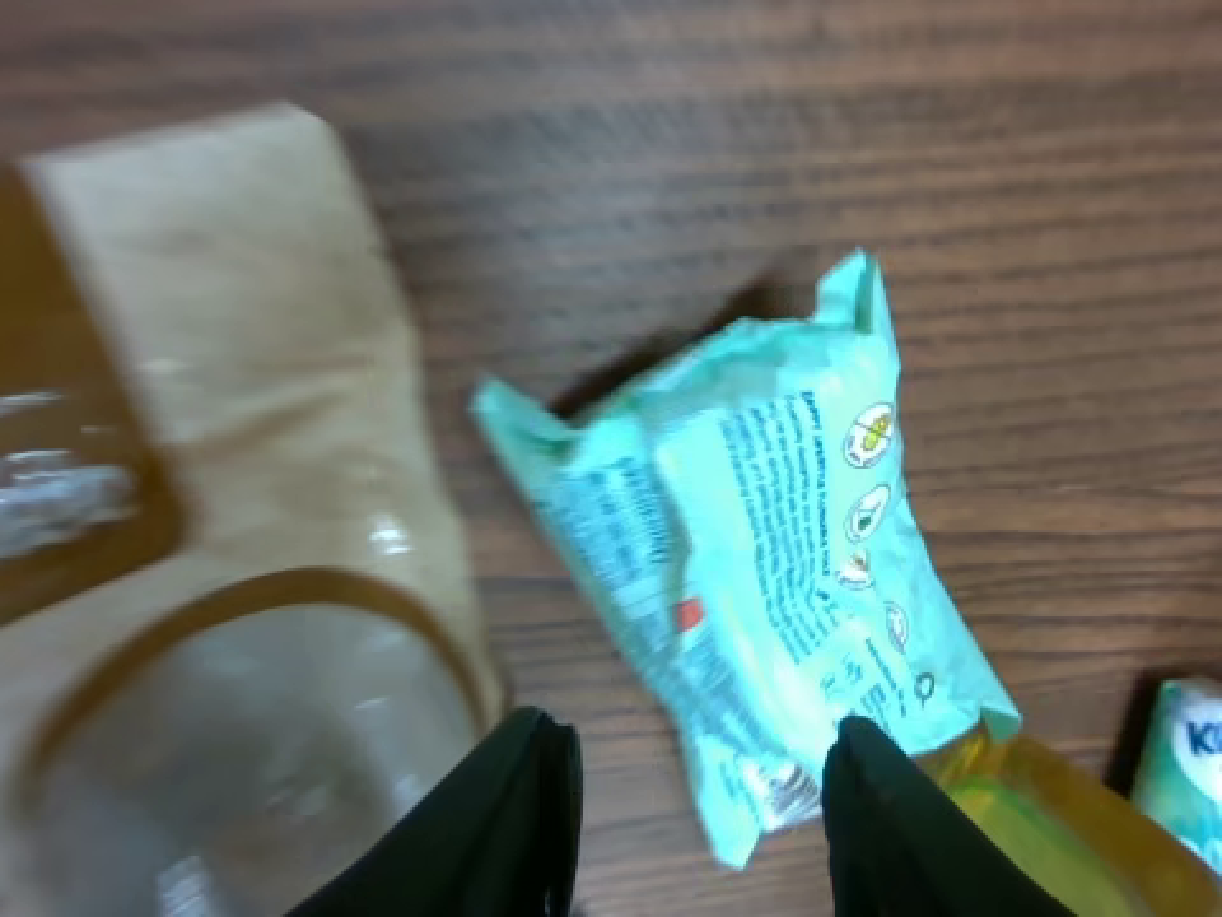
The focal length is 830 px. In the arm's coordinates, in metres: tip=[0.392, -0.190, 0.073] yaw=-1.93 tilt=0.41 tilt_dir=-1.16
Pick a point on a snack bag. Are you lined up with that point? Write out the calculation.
Snack bag: pixel (719, 492)
Going straight down, the gripper lands at: (587, 582)
Gap right in the picture ≈ 0.023 m
Gap up in the picture ≈ 0.018 m
Picture right, in the arm's axes = (cos(yaw), sin(yaw)) = (cos(-1.93), sin(-1.93)) = (-0.352, -0.936)
Picture up, in the arm's axes = (-sin(yaw), cos(yaw)) = (0.936, -0.352)
Move = gap right · picture right + gap up · picture up = 0.023 · (-0.352, -0.936) + 0.018 · (0.936, -0.352) = (0.009, -0.028) m
Goal = tip + move = (0.392, -0.190) + (0.009, -0.028) = (0.401, -0.218) m
Length of the move = √(0.009² + (-0.028)²) = 0.029 m
Lined up (within 0.02 m)? 0.029 ≥ 0.02, so no
